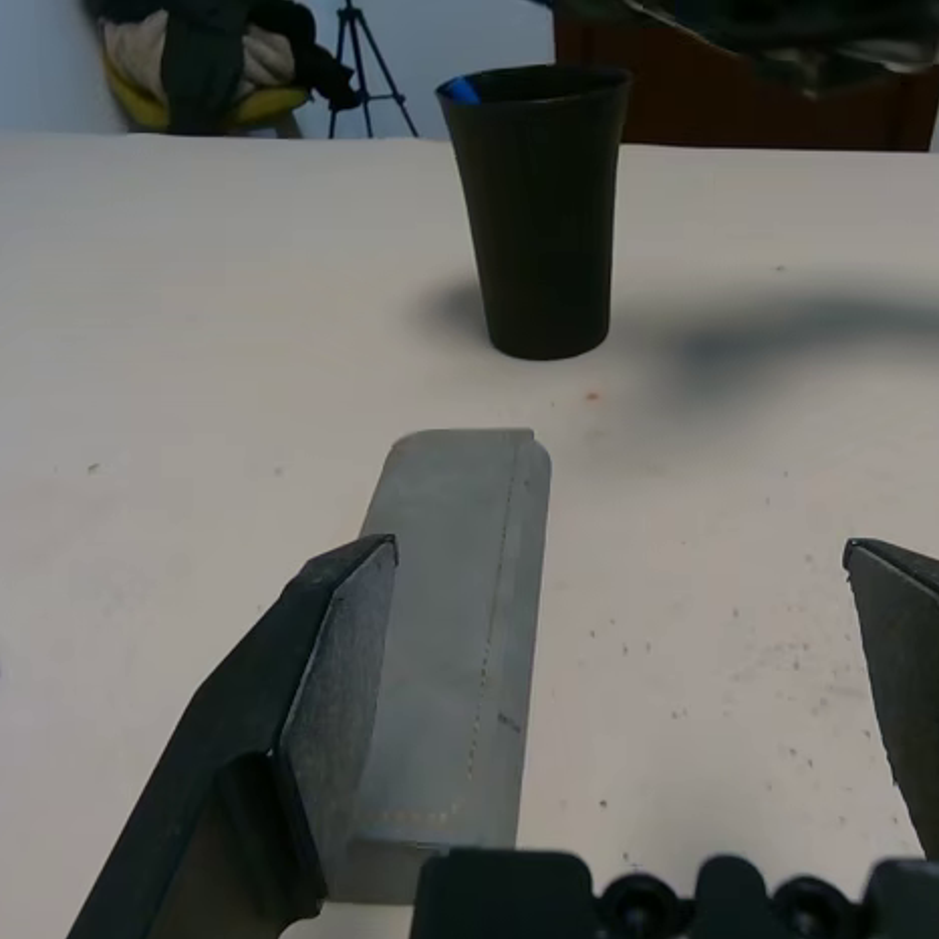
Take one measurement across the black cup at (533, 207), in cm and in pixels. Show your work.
True span ≈ 13.1 cm
Edges: (533, 67), (533, 357)
Apparent span = 357 − 67 = 290 px
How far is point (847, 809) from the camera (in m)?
0.18
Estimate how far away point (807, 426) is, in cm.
31.2
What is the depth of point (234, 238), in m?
0.55
